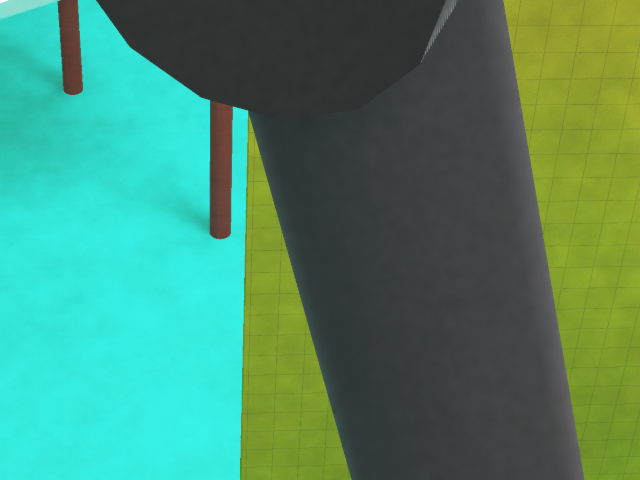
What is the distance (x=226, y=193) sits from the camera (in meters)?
2.032

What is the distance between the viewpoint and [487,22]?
17.35 inches

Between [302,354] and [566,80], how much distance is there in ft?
0.961

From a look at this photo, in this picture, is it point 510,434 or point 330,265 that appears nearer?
point 330,265

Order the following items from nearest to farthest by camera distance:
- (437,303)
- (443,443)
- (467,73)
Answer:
(467,73) < (437,303) < (443,443)

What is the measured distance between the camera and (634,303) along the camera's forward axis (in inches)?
46.53

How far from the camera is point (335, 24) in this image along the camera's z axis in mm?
398

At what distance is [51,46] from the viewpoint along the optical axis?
239.5cm

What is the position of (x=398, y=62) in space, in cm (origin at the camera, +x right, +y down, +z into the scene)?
(1.9, -4.4, 39.8)

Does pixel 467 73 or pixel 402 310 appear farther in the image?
pixel 402 310

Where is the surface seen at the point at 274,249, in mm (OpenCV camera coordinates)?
(-32, 7, 1120)

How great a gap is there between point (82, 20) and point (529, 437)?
79.77 inches

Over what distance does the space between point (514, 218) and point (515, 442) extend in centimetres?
7.9

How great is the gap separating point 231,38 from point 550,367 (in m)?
0.166

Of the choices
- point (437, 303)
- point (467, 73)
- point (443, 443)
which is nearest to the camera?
point (467, 73)

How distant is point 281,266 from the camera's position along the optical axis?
1.131m

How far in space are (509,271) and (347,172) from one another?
0.064m

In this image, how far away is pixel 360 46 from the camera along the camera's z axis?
0.399m

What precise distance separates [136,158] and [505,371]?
1.739 meters

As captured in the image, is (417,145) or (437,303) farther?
(437,303)

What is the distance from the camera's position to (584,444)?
50.35 inches

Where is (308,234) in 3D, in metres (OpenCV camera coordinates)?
(-0.003, -0.002, 0.472)

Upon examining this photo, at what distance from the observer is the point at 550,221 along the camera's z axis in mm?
1123
